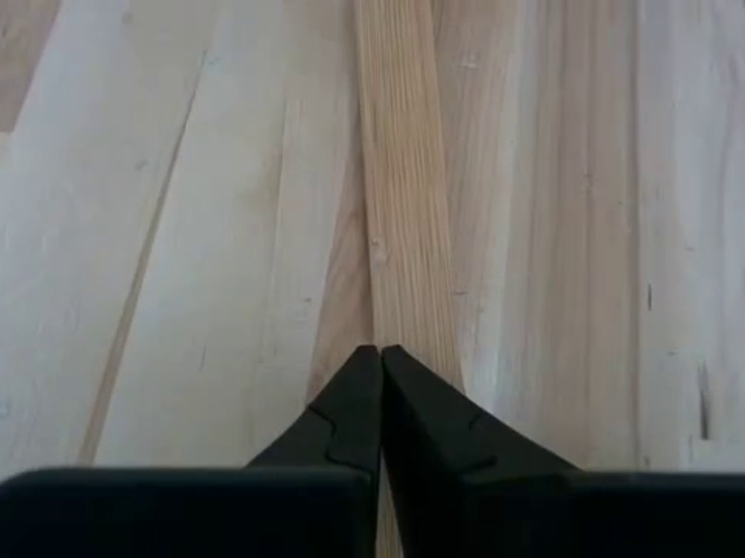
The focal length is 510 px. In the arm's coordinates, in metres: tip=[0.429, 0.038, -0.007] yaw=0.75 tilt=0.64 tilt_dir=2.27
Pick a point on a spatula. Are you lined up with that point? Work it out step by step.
Spatula: at (402, 233)
Where the gripper would land if lowered vertically: (379, 368)
Offset right in the image ≈ 0.005 m
Offset up in the image ≈ 0.031 m
Image right, in the arm's axes = (cos(yaw), sin(yaw)) = (cos(0.75), sin(0.75)) = (0.732, 0.682)
Image up, in the arm's axes = (-sin(yaw), cos(yaw)) = (-0.682, 0.732)
Move = offset right × image right + offset up × image up = 0.005 × (0.732, 0.682) + 0.031 × (-0.682, 0.732) = (-0.017, 0.026) m
Target = tip + move = (0.429, 0.038) + (-0.017, 0.026) = (0.412, 0.064) m
Length of the move = √((-0.017)² + 0.026²) = 0.031 m
Lined up (within 0.02 m)? 0.031 ≥ 0.02, so no
